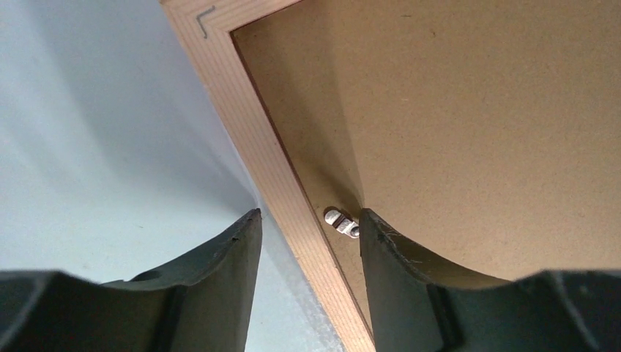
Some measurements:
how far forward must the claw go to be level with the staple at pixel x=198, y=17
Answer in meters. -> Approx. 0.033 meters.
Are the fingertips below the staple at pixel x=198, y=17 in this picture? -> Yes.
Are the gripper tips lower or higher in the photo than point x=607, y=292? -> In the photo, the gripper tips appear higher than point x=607, y=292.
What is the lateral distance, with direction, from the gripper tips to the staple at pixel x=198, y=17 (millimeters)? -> 39 millimeters left or so.
